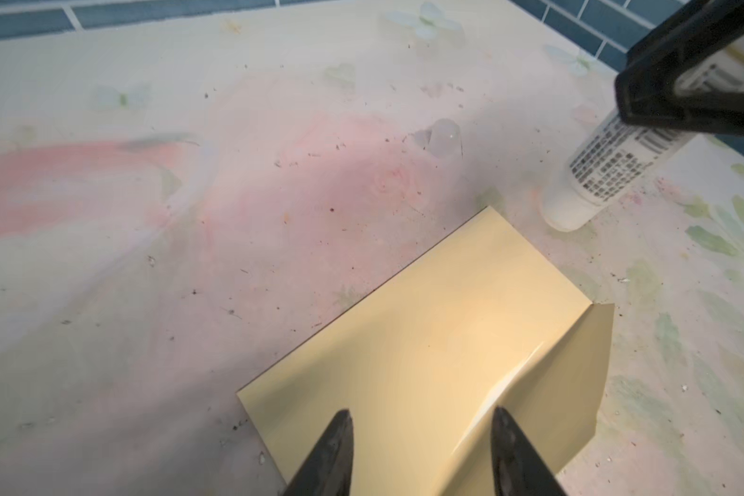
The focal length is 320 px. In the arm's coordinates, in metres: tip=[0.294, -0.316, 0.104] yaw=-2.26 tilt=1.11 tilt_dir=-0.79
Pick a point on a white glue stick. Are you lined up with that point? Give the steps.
White glue stick: at (596, 174)
Going straight down, the gripper lands at: (380, 454)
Offset right in the image ≈ 0.064 m
Offset up in the image ≈ 0.075 m
Image right, in the arm's axes = (cos(yaw), sin(yaw)) = (cos(-2.26), sin(-2.26)) = (-0.636, -0.772)
Image up, in the arm's axes = (-sin(yaw), cos(yaw)) = (0.772, -0.636)
Move = offset right × image right + offset up × image up = 0.064 × (-0.636, -0.772) + 0.075 × (0.772, -0.636) = (0.017, -0.097) m
Goal = tip + move = (0.294, -0.316) + (0.017, -0.097) = (0.311, -0.413) m
Length of the move = √(0.017² + (-0.097)²) = 0.098 m
Lined up (within 0.02 m)? 0.098 ≥ 0.02, so no
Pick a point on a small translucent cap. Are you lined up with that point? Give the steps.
Small translucent cap: at (441, 137)
Going straight down, the gripper lands at: (380, 454)
Offset right in the image ≈ 0.045 m
Offset up in the image ≈ 0.254 m
Image right, in the arm's axes = (cos(yaw), sin(yaw)) = (cos(-2.26), sin(-2.26)) = (-0.636, -0.772)
Image up, in the arm's axes = (-sin(yaw), cos(yaw)) = (0.772, -0.636)
Move = offset right × image right + offset up × image up = 0.045 × (-0.636, -0.772) + 0.254 × (0.772, -0.636) = (0.167, -0.196) m
Goal = tip + move = (0.294, -0.316) + (0.167, -0.196) = (0.461, -0.512) m
Length of the move = √(0.167² + (-0.196)²) = 0.257 m
Lined up (within 0.02 m)? 0.257 ≥ 0.02, so no
